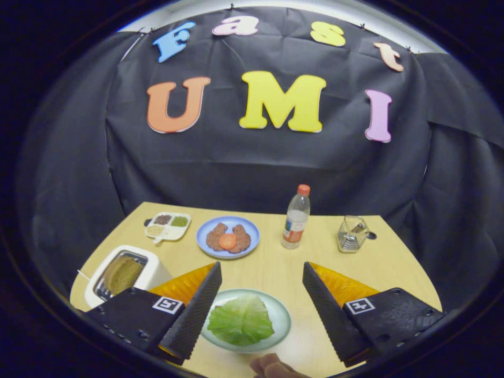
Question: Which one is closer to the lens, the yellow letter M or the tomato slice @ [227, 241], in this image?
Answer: the tomato slice

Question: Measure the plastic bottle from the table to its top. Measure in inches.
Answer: about 8.8 inches

